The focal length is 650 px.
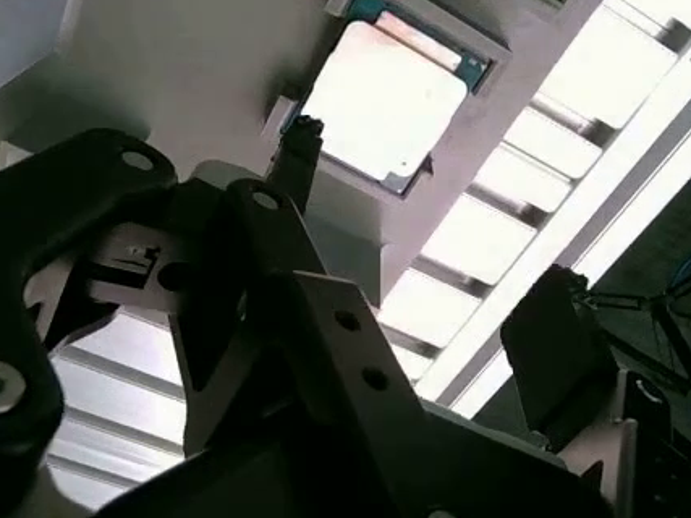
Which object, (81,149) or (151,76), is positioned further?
(151,76)

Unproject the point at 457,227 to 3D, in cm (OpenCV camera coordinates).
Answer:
(4.4, -1.2, 25.3)

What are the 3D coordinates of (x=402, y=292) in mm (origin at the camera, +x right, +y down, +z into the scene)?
(24, 14, 272)

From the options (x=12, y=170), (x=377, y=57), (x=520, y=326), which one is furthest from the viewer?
(x=377, y=57)

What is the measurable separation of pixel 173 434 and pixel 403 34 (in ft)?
0.755

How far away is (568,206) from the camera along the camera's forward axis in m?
0.246

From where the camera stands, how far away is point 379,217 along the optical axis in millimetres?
244

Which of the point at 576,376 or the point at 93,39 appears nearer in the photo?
the point at 576,376

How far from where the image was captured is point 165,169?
0.107 m

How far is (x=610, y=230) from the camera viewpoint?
250 mm

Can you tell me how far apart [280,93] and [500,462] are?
6.42 inches

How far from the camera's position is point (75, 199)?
3.61 inches

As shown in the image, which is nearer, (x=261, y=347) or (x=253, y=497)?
(x=253, y=497)

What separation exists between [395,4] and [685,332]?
50.56 inches

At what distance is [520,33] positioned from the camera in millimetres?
202

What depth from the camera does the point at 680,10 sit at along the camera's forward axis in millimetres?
203

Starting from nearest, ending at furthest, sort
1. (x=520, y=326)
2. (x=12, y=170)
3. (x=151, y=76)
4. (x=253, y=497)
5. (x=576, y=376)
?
(x=253, y=497), (x=12, y=170), (x=576, y=376), (x=520, y=326), (x=151, y=76)

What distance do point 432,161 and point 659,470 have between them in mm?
156

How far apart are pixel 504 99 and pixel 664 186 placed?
0.077 metres

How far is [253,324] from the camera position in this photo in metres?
0.096

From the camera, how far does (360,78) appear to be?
199mm

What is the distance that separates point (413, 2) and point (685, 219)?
46.32 inches

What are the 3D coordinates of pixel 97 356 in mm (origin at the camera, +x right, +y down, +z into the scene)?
(-114, 45, 301)
